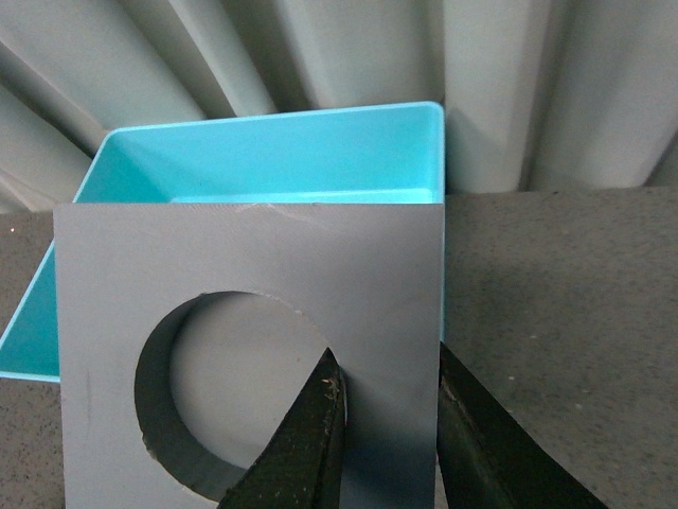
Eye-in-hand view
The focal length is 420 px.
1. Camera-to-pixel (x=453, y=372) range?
85 mm
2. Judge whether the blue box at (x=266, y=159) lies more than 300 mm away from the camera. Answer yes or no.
Yes
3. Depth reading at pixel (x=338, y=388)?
81 mm
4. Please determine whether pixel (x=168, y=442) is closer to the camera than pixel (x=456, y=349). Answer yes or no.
Yes
